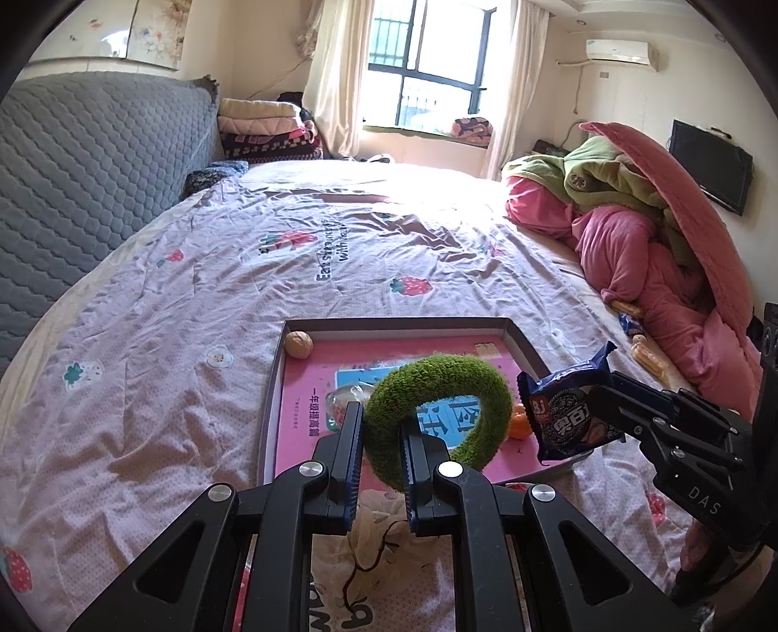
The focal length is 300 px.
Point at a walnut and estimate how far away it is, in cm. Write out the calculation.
Location: (298, 344)
Opposite edges: (283, 345), (313, 345)
Size in pixels = 313 - 283 = 30 px
True size: about 3.5 cm
Distance from the camera = focal length * true size / size in pixels = 300 * 3.5 / 30 = 35.0 cm
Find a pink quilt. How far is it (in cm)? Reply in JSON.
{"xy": [632, 253], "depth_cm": 50.0}
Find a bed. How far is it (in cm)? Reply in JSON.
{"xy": [194, 340], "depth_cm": 32.6}
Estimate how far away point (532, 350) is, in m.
0.347
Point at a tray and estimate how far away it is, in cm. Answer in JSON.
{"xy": [527, 345], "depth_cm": 35.8}
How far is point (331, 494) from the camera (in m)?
0.073
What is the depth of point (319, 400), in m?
0.302
